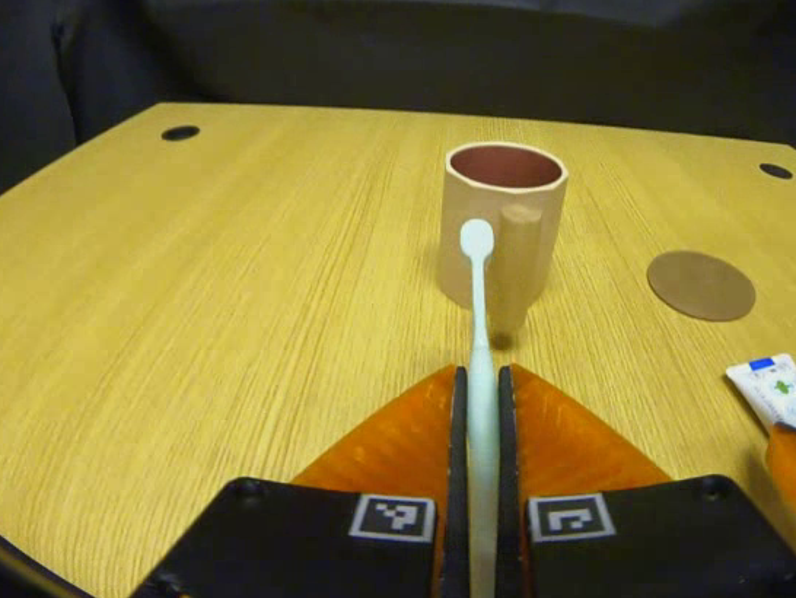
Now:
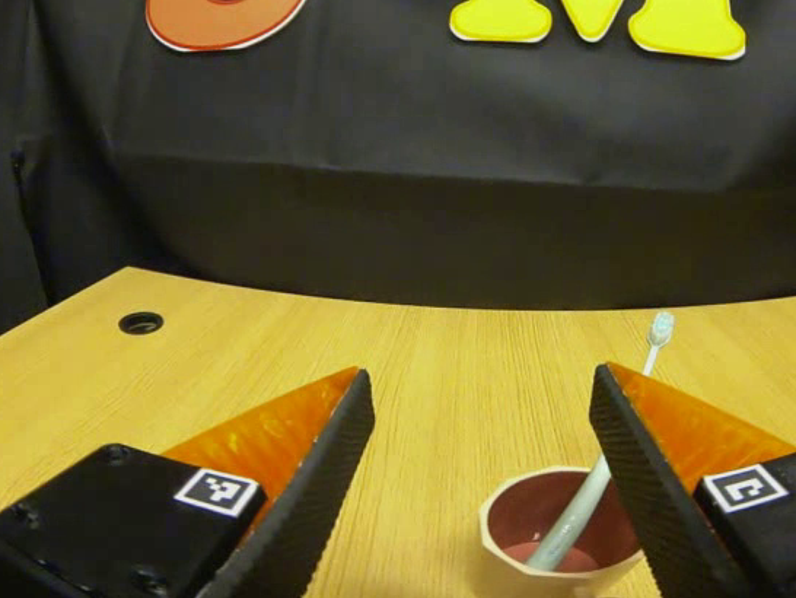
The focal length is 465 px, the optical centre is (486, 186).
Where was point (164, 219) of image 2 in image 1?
[198, 56]
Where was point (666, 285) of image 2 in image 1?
[619, 107]
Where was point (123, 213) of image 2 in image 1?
[156, 60]
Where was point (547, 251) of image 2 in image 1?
[513, 69]
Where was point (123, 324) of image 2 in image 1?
[164, 136]
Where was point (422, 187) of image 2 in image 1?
[415, 16]
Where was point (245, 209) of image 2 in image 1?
[271, 40]
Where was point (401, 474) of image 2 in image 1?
[392, 195]
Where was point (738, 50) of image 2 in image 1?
out of view
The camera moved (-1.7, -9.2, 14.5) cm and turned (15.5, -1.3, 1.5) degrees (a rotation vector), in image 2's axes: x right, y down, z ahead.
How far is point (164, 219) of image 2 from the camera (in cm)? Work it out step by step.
Match in image 1: (198, 56)
Lens distortion: too large to triangulate
Estimated depth ≈ 49.4 cm
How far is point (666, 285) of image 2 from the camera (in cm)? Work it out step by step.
Match in image 1: (619, 107)
Lens distortion: too large to triangulate
Estimated depth ≈ 51.7 cm
